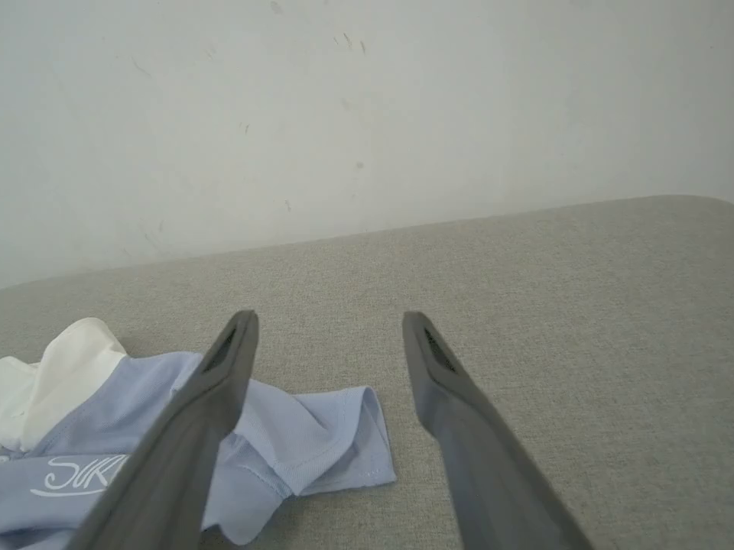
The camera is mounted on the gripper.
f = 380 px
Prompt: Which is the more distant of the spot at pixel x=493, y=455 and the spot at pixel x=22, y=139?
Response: the spot at pixel x=22, y=139

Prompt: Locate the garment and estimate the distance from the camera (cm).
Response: x=304, y=435, 22.2 centimeters

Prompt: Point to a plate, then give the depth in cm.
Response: no plate in view

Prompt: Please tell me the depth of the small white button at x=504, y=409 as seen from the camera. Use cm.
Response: not in view

